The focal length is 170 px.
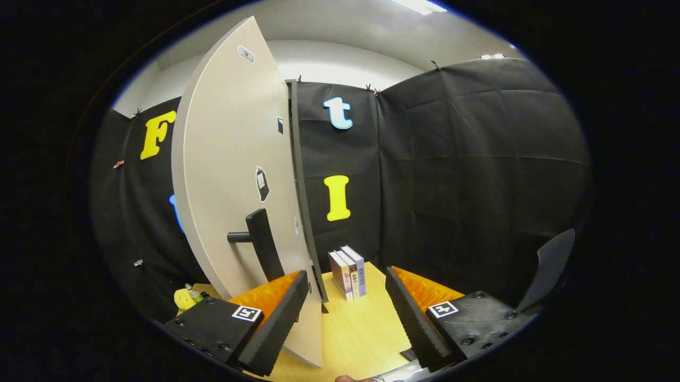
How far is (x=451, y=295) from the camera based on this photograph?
75 millimetres
